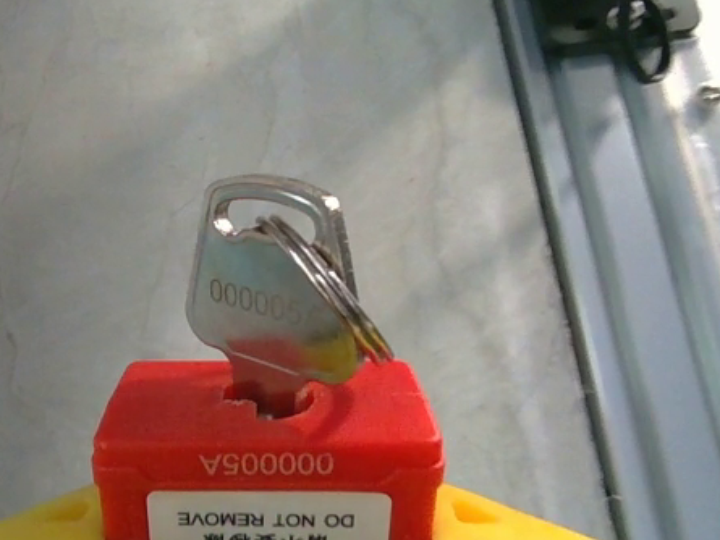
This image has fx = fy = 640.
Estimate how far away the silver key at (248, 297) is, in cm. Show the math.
True size ≈ 1.9 cm
Opposite edges: (189, 304), (353, 285)
Size in the image = sqrt((353 - 189)^2 + (304 - 285)^2) = 165 px
Depth = focal length * true size / size in the image = 640 * 1.9 / 165 = 7.4 cm
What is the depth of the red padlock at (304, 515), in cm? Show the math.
True size ≈ 3.6 cm
Opposite edges: (104, 515), (432, 515)
Size in the image = 432 - 104 = 328 px
Depth = focal length * true size / size in the image = 640 * 3.6 / 328 = 7.0 cm
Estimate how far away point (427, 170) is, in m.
0.28
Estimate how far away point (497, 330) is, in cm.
26.1
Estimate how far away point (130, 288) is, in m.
0.28
